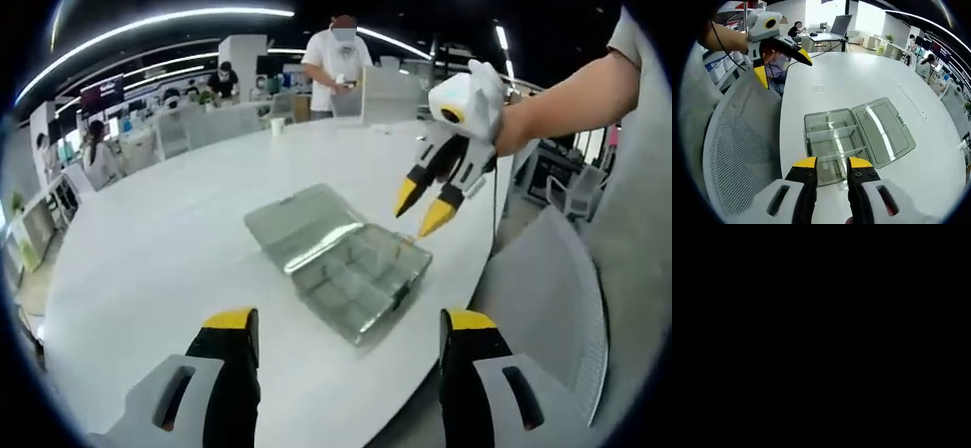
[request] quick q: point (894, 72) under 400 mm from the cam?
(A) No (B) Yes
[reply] A
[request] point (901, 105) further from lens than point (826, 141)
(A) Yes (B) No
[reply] A
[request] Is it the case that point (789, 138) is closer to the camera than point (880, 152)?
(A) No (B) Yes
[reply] A
